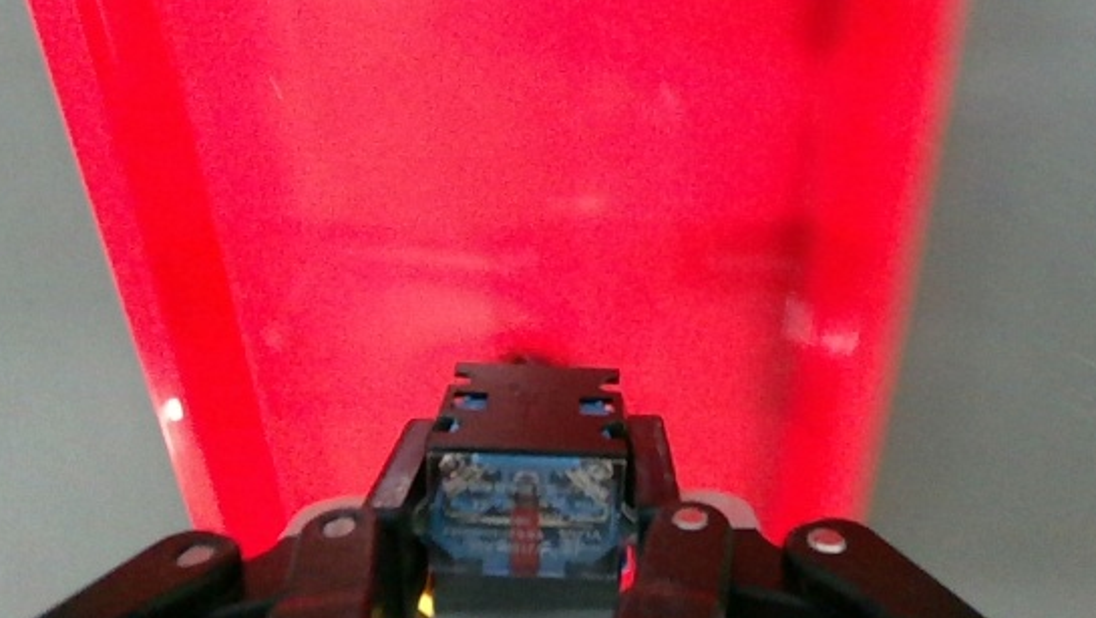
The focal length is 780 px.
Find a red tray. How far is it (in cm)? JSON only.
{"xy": [429, 95], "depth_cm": 25.6}
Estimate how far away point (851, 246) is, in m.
0.255
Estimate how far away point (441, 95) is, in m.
0.256
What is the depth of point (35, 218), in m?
0.288
